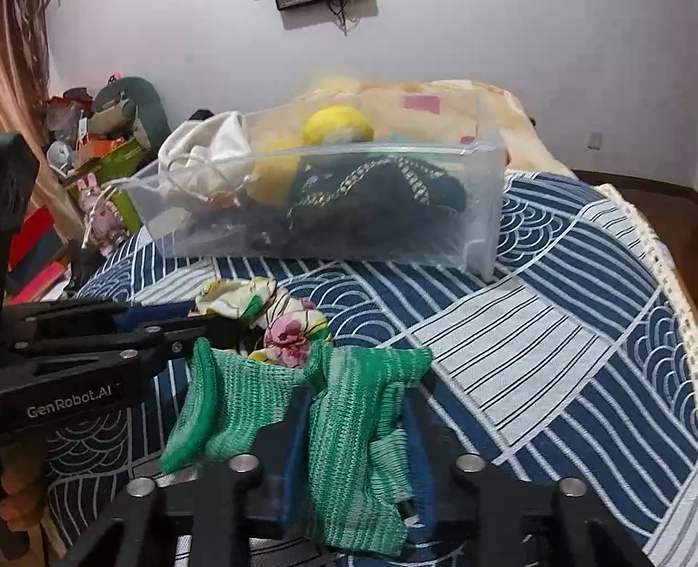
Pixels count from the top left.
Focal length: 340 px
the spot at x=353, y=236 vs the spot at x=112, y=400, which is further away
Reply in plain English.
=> The farther one is the spot at x=353, y=236.
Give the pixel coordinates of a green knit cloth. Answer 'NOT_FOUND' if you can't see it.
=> x=346, y=424
